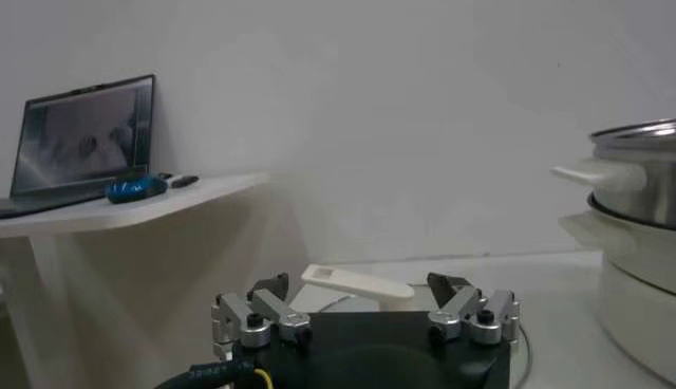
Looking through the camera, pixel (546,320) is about 425 mm away.
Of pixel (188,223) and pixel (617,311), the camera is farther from pixel (188,223).
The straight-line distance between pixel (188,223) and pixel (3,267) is 377 mm.
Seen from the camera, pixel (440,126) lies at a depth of 636 mm.
